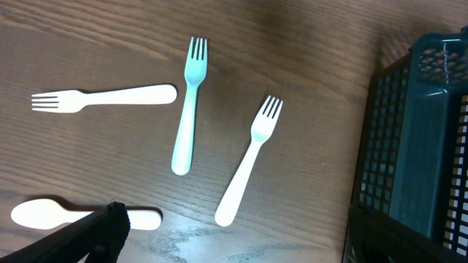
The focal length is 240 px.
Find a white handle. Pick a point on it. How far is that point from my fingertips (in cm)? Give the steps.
Where the fingertips would meet: at (233, 215), depth ≈ 9.5 cm
White handle: at (228, 207), depth ≈ 28.0 cm
Ahead = object depth - fingertip depth = 28.0 - 9.5 = 18.5 cm
Right of the fingertips ≈ -0.8 cm
Down from the fingertips ≈ 5.5 cm
Total distance = sqrt(ahead^2 + right^2 + down^2) = sqrt(18.5^2 + (-0.8)^2 + 5.5^2) = 19.3 cm
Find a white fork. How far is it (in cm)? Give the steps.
Location: (66, 101)
Opposite edges: (32, 104), (176, 92)
Size in the image = sqrt((176 - 32)^2 + (104 - 92)^2) = 144 px
Physical size ≈ 16.9 cm
Depth = focal length * physical size / size in the image = 240 * 16.9 / 144 = 28.2 cm
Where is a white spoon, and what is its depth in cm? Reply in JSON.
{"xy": [39, 214], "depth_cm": 26.6}
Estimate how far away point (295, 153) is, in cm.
28.7
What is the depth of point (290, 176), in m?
0.29
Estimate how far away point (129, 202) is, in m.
0.28
